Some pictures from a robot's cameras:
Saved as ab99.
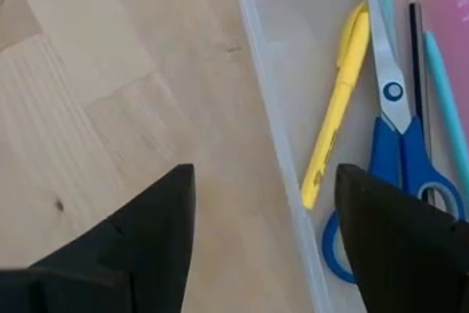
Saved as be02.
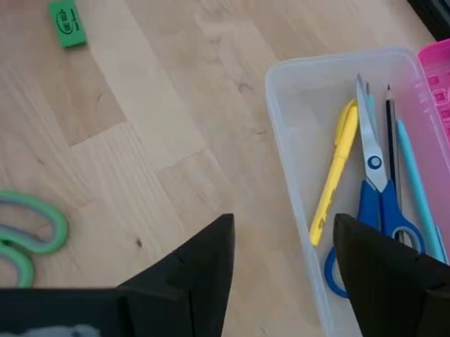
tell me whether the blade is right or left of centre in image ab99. right
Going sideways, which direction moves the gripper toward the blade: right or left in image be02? right
